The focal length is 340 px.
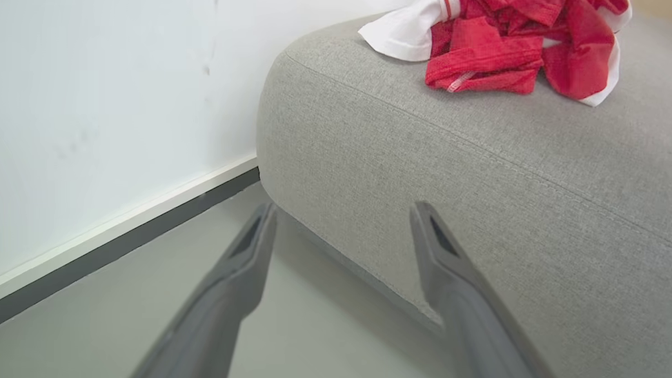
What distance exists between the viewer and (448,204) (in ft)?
1.04

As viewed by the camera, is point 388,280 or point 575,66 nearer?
point 575,66

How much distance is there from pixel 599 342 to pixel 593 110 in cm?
21.8

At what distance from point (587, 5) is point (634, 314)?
277mm

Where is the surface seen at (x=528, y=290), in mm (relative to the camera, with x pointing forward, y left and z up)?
(294, -176, -93)

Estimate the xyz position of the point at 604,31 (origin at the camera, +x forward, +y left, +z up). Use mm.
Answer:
(301, -253, 149)

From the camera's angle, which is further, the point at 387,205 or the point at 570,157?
the point at 387,205

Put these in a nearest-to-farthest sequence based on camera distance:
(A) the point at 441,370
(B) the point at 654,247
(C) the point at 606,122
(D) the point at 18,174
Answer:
(B) the point at 654,247 → (C) the point at 606,122 → (D) the point at 18,174 → (A) the point at 441,370

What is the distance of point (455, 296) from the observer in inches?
3.35

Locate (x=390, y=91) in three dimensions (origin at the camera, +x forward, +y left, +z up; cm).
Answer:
(35.1, -5.8, 10.2)

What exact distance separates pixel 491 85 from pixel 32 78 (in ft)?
1.56

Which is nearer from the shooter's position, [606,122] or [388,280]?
[606,122]

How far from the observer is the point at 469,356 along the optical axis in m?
0.07

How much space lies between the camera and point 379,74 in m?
0.36

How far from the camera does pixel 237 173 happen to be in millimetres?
636

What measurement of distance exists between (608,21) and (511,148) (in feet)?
0.55

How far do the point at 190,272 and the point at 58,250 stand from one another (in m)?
0.18

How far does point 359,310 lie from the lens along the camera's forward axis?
1.683ft

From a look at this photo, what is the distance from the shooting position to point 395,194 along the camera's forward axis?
351mm

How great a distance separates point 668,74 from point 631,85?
0.11m

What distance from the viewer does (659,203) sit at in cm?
25.2

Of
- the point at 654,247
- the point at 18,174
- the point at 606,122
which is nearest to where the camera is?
the point at 654,247

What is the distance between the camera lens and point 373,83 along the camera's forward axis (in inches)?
14.20
